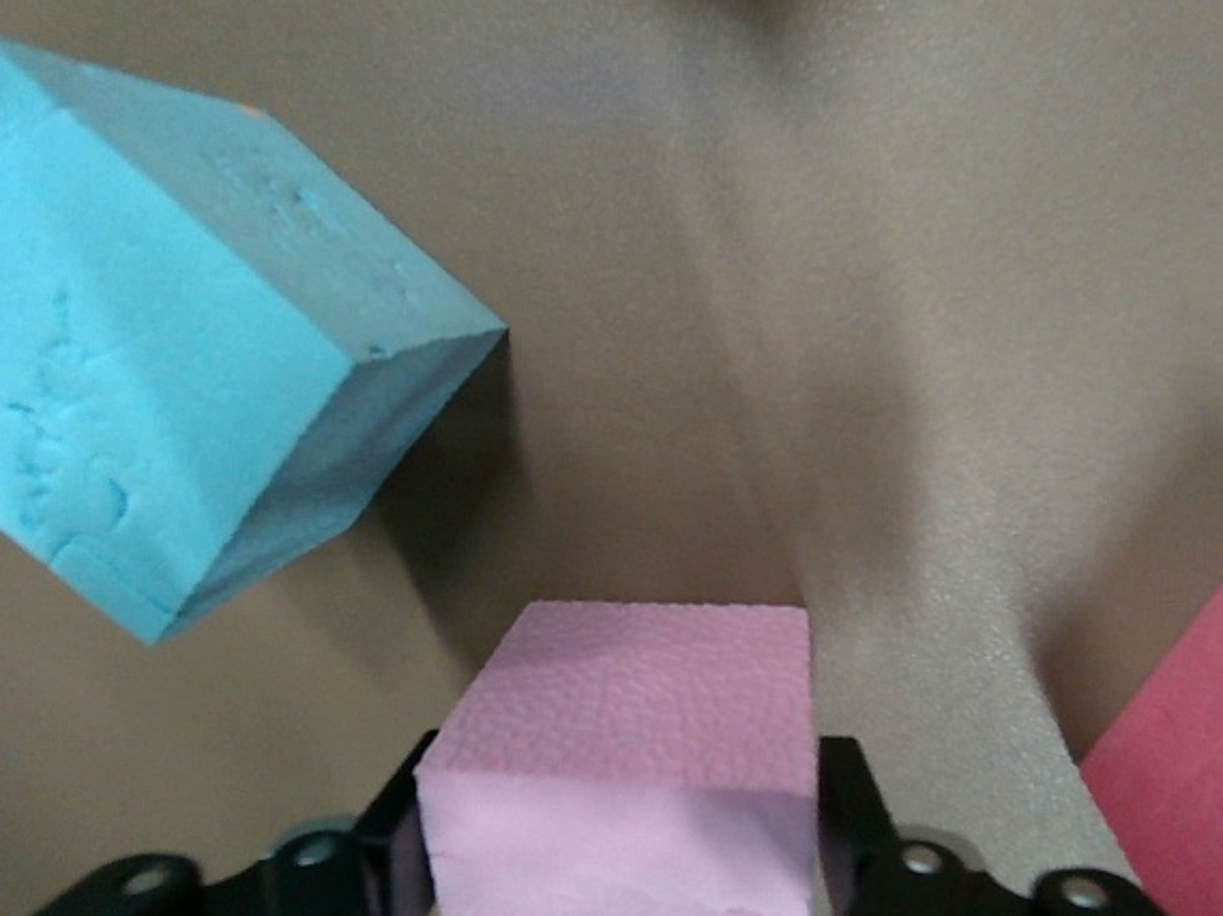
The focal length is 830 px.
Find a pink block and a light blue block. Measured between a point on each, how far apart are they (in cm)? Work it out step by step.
Pink block: pixel (616, 779), depth: about 11.9 cm
Light blue block: pixel (230, 346), depth: about 10.9 cm
Gap in the image plane: about 7.9 cm
Depth gap = 11.9 - 10.9 = 1.0 cm
Distance = sqrt(gap in the image plane^2 + depth gap^2) = sqrt(7.9^2 + 1.0^2) = 8.0 cm
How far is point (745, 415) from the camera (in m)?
0.163
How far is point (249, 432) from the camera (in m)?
0.113
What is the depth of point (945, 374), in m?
0.156
